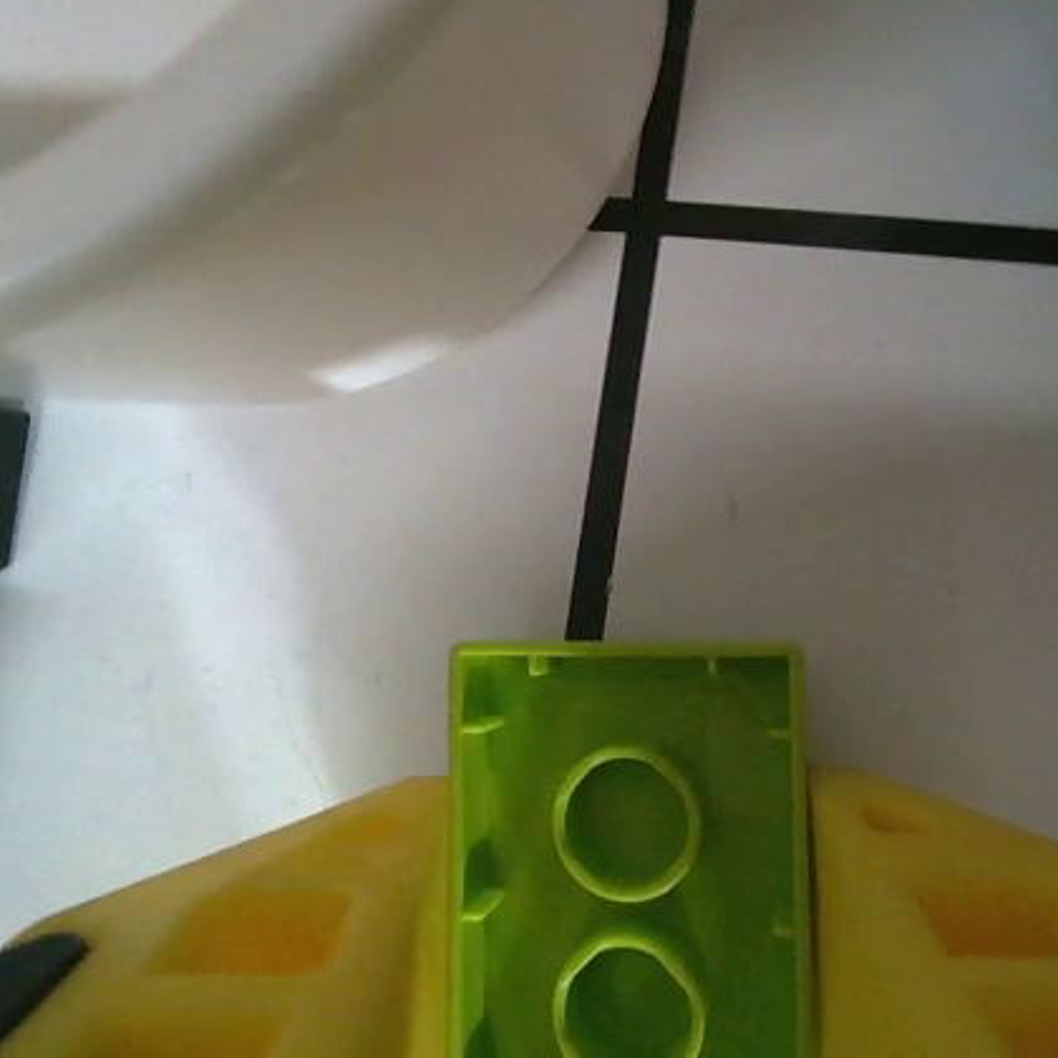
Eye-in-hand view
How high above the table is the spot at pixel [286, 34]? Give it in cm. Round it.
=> 7cm.
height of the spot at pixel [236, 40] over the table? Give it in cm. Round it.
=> 6cm.
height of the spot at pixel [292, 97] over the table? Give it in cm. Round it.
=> 6cm.
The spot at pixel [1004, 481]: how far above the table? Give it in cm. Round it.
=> 0cm.
